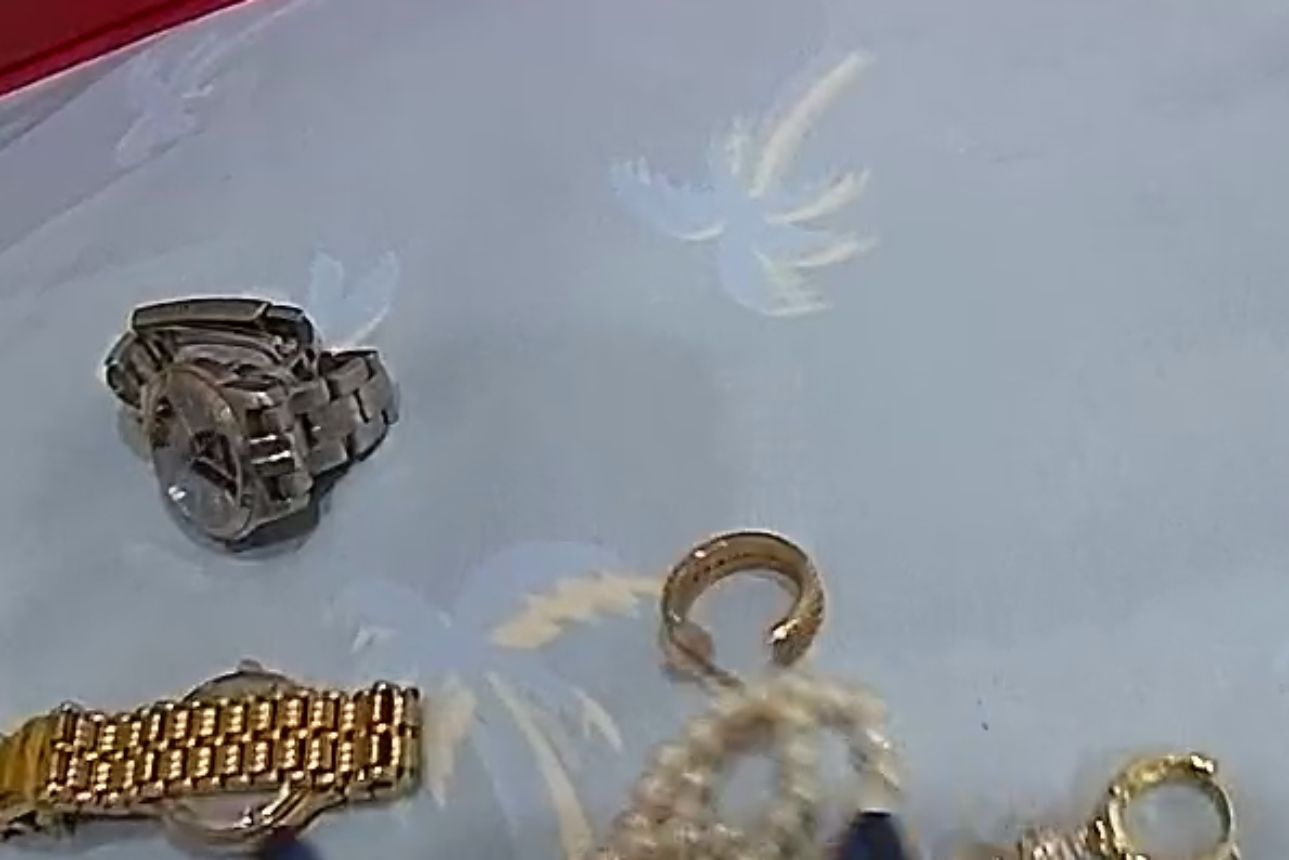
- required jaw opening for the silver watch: 30 mm
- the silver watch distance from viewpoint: 163 mm
